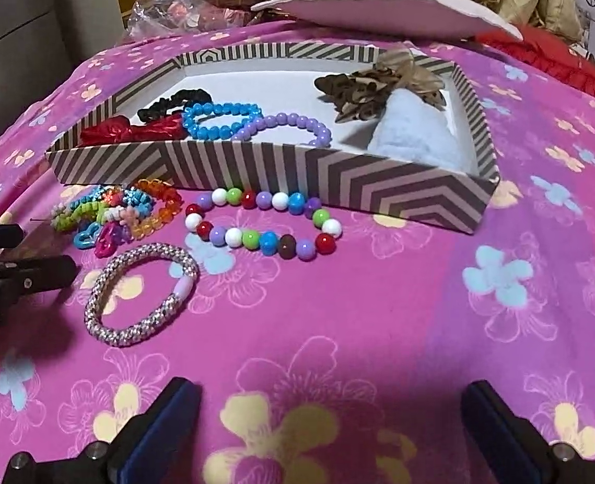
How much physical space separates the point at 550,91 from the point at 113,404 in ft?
1.97

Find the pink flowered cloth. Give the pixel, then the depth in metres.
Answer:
(525, 341), 0.112 metres

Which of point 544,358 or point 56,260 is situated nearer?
point 544,358

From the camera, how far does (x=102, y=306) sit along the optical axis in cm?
14.3

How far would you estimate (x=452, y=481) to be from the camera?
0.08m

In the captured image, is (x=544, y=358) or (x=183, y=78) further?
(x=183, y=78)

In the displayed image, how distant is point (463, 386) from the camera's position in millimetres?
104

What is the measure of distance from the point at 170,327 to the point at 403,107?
0.17 m

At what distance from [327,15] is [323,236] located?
0.49 m

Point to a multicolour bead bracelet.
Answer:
[264,223]

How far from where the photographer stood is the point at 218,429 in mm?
102

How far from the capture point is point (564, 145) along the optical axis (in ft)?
0.77

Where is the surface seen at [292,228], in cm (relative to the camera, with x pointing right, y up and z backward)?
(-0.3, 0.7, -16.7)

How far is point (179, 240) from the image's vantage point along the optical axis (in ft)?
0.55

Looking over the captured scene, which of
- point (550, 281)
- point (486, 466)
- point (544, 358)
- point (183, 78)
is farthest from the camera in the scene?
point (183, 78)

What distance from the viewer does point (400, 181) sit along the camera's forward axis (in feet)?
0.48

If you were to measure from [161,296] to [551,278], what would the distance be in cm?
20.3

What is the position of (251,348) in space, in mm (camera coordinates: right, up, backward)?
(-19, -42, -124)

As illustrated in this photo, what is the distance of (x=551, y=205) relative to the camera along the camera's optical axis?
0.17 m
